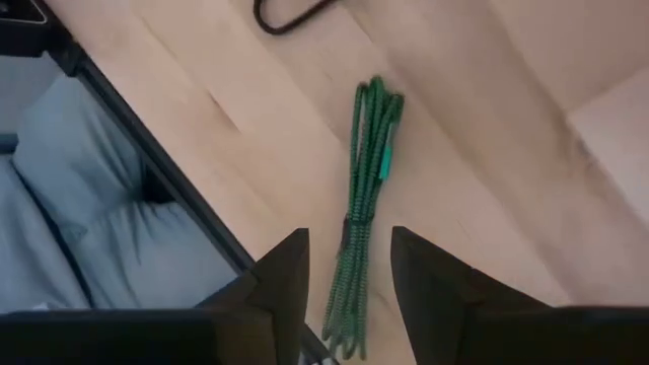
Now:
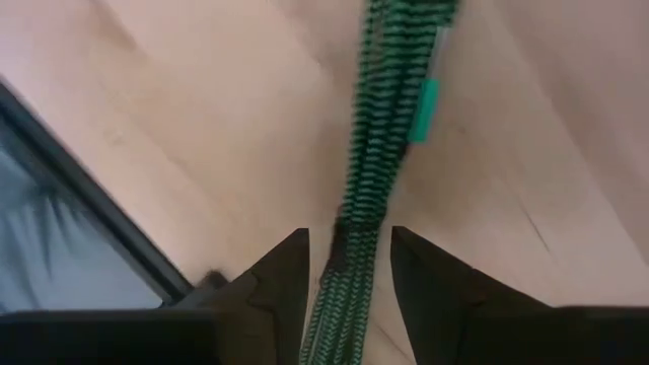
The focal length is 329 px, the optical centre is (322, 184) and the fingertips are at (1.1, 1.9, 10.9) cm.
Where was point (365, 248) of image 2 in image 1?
[362, 236]
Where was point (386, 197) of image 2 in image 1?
[372, 206]
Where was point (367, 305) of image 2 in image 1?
[365, 279]
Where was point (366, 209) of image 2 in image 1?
[360, 213]
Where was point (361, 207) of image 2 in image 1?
[357, 212]
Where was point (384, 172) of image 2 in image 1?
[368, 194]
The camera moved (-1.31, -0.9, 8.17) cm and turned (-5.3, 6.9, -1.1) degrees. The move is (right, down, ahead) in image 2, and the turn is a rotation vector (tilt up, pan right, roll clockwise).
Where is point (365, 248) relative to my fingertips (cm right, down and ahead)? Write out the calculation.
Same point in image 1: (362, 236)
Lens distortion: small
Without the rotation = (362, 236) rotated by (5.3, -6.9, 1.1) degrees = (321, 205)
Disparity in x = 321 - 365 = -44 px
Pixels from centre = 321 - 322 = -1 px
Depth = (focal length * move right - pixels from centre * move ahead) / disparity = (329 * (-1.31) - (-1) * 8.17) / (-44) = (-430.99 - (-8.17)) / (-44) = -422.82 / (-44) = 9.6 cm
Right of the camera = (x - centre x) * depth / focal length = (365 - 322) * 9.6 / 329 = 1.3 cm
Down from the camera = (y - centre y) * depth / focal length = (248 - 184) * 9.6 / 329 = 1.9 cm
From the fingertips = (right, down, depth) - fingertips = (1.3, 1.9, 9.6) - (1.1, 1.9, 10.9) = (0.2, 0.0, -1.3) cm
Between the fingers? yes
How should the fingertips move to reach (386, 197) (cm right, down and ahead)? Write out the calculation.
Same point in image 1: (372, 206)
Lens distortion: small
Without the rotation = (372, 206) rotated by (5.3, -6.9, 1.1) degrees = (332, 176)
Disparity in x = 332 - 386 = -54 px
Pixels from centre = 332 - 322 = 10 px
Depth = (focal length * move right - pixels from centre * move ahead) / disparity = (329 * (-1.31) - 10 * 8.17) / (-54) = (-430.99 - 81.7) / (-54) = -512.69 / (-54) = 9.5 cm
Right of the camera = (x - centre x) * depth / focal length = (386 - 322) * 9.5 / 329 = 1.8 cm
Down from the camera = (y - centre y) * depth / focal length = (197 - 184) * 9.5 / 329 = 0.4 cm
From the fingertips = (right, down, depth) - fingertips = (1.8, 0.4, 9.5) - (1.1, 1.9, 10.9) = (0.7, -1.5, -1.4) cm
Between the fingers? no
